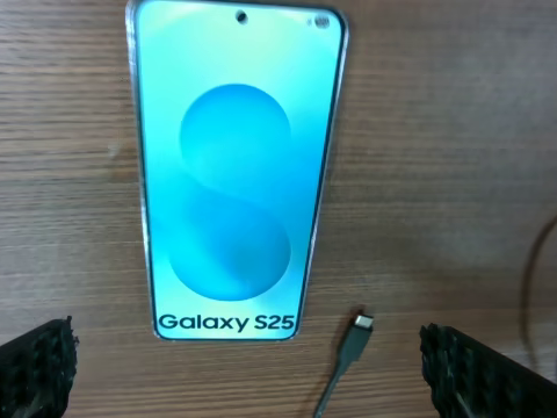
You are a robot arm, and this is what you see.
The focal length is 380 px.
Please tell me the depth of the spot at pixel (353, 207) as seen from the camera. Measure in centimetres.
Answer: about 17.0 centimetres
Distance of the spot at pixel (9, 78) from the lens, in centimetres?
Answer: about 12.5 centimetres
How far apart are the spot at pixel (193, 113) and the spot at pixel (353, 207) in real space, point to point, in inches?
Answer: about 3.2 inches
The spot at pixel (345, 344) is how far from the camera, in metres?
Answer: about 0.206 metres
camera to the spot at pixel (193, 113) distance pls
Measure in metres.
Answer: about 0.133 metres
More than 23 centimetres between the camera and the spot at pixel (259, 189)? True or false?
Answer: false
